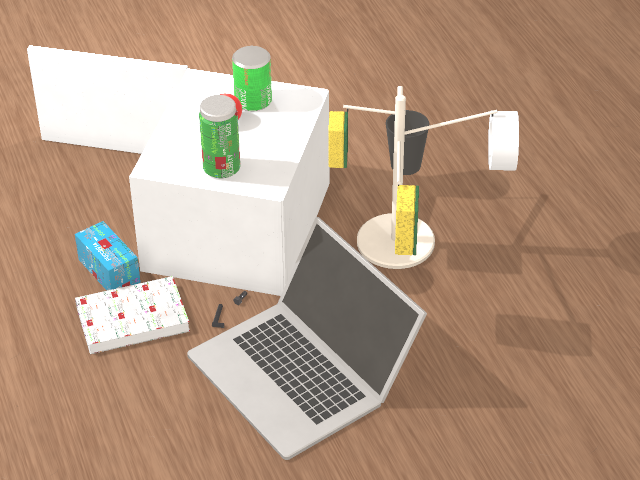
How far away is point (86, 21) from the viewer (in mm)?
3710

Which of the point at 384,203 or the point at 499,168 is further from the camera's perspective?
the point at 384,203

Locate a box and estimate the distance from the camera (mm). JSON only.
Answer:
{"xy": [107, 257], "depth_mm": 2999}

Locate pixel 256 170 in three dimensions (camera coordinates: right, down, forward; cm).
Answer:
(-11.9, -13.1, 291.8)

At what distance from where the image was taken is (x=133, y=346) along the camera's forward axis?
2921 mm

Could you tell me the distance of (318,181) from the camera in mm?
3146

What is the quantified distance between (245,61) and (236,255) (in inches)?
14.70

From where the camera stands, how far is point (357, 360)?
9.306 feet

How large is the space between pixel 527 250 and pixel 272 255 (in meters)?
0.53

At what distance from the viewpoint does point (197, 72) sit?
10.325ft

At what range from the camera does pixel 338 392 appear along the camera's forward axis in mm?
2816

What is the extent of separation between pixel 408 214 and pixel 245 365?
41.9 cm

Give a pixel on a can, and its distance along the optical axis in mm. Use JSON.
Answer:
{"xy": [252, 77], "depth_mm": 2991}

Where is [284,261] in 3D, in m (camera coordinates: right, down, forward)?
(-0.068, 0.041, 2.957)

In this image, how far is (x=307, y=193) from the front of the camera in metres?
3.06

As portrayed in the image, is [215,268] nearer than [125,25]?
Yes

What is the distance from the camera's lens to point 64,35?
366.9cm

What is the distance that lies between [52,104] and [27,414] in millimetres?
784

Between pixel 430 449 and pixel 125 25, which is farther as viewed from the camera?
pixel 125 25
